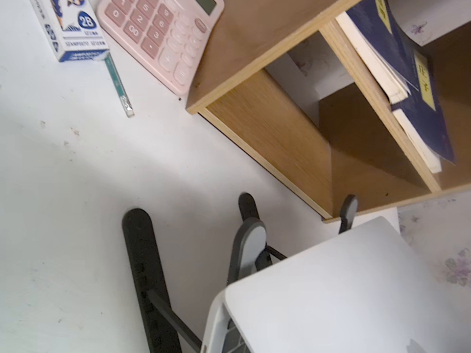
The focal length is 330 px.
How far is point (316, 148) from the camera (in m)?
0.564
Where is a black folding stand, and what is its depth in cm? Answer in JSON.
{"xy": [147, 281], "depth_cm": 28.8}
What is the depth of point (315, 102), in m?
0.669
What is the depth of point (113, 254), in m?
0.280
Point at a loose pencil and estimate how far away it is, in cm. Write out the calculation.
Position in the image: (118, 86)
Opposite edges: (106, 55), (131, 116)
Size in pixels = √((131 - 106)² + (116 - 55)²) = 66 px
Physical size ≈ 6.1 cm
Depth = focal length · physical size / size in pixels = 330 · 6.1 / 66 = 30.5 cm
